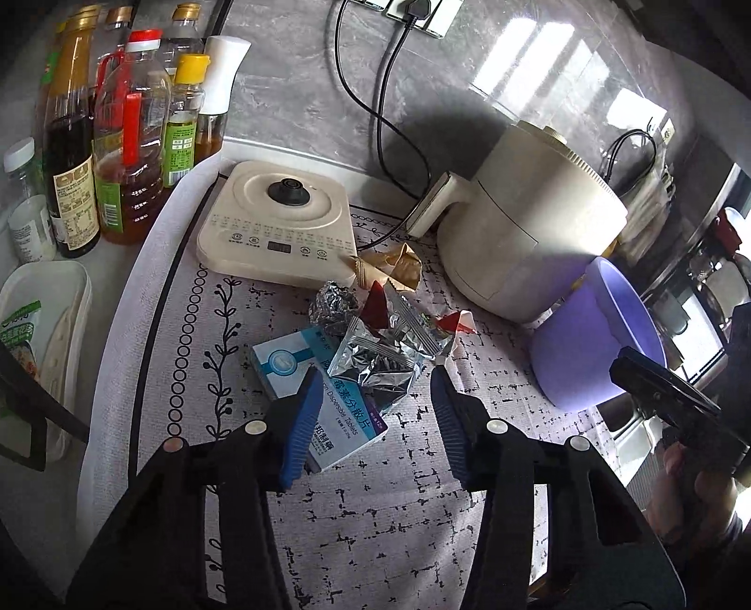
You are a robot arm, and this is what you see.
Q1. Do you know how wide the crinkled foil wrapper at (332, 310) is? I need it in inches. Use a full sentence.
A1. The physical width of the crinkled foil wrapper at (332, 310) comes out to 1.5 inches.

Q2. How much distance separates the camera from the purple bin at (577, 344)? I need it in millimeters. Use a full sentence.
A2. The estimated depth of the purple bin at (577, 344) from the camera is 289 millimeters.

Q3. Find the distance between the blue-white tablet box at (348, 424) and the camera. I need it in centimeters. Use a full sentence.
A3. The estimated depth of the blue-white tablet box at (348, 424) from the camera is 19.2 centimeters.

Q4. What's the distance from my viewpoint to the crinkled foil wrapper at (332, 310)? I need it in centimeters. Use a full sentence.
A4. Relative to the camera, the crinkled foil wrapper at (332, 310) sits at a depth of 24.4 centimeters.

